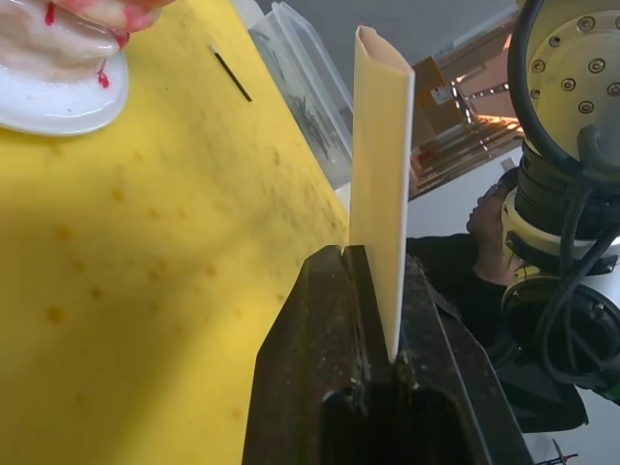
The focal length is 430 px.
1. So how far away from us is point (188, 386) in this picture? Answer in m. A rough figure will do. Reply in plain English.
Its depth is about 0.16 meters.
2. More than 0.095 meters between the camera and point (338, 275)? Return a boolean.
false
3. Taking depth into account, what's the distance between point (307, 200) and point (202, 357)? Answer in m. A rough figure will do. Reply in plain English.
My estimate is 0.21 meters.
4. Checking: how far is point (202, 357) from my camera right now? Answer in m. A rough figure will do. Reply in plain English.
Its depth is about 0.17 meters.
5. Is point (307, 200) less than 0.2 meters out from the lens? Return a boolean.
false
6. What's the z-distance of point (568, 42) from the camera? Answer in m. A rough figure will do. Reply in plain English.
That's 0.17 meters.
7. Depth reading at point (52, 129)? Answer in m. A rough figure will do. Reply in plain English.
0.14 meters, roughly.
